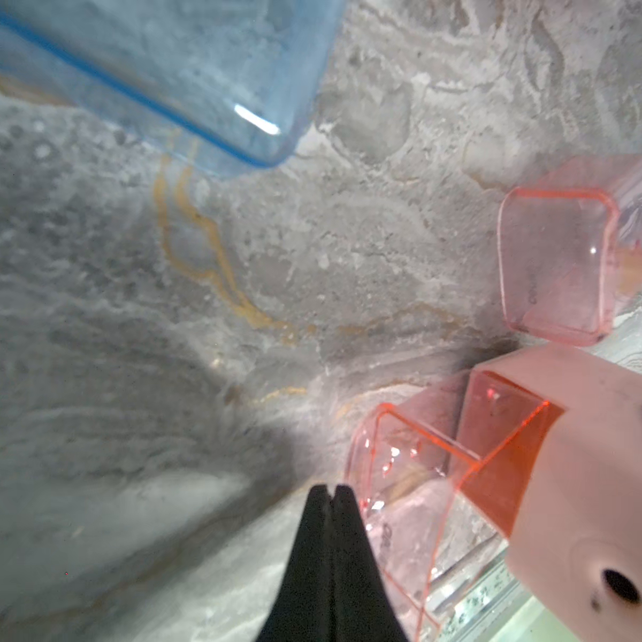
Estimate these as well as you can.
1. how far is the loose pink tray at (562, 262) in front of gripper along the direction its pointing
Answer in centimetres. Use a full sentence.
The along-axis distance from the fingertips to the loose pink tray at (562, 262) works out to 5.3 centimetres.
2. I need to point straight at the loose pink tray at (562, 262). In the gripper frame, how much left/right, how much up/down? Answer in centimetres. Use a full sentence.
The in-plane displacement from the gripper axis to the loose pink tray at (562, 262) amounts to 7.8 centimetres right and 4.5 centimetres up.
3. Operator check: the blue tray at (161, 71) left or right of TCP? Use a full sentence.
To center on the blue tray at (161, 71), the arm must translate left.
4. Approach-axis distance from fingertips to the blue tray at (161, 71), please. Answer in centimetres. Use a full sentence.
Looking down the gripper's axis, the fingertips are behind the blue tray at (161, 71) by 1.1 centimetres.
